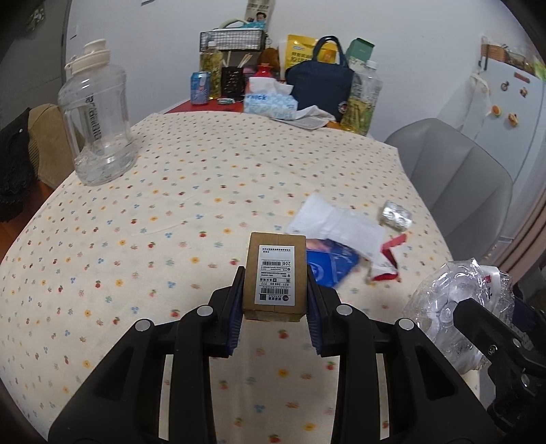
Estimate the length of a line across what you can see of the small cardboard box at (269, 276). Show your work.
Real size ≈ 3.1 cm
Endpoints: (245, 275), (306, 278)
Apparent size = √((306 − 245)² + (278 − 275)²) = 61 px
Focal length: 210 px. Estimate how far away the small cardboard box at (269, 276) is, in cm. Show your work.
Distance = focal length × real size / apparent size = 210 × 3.1 / 61 = 10.7 cm
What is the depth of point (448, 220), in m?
0.464
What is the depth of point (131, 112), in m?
0.892
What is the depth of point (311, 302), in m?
0.091
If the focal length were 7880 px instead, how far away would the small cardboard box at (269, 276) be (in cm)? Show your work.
Distance = focal length × real size / apparent size = 7880 × 3.1 / 61 = 400.5 cm
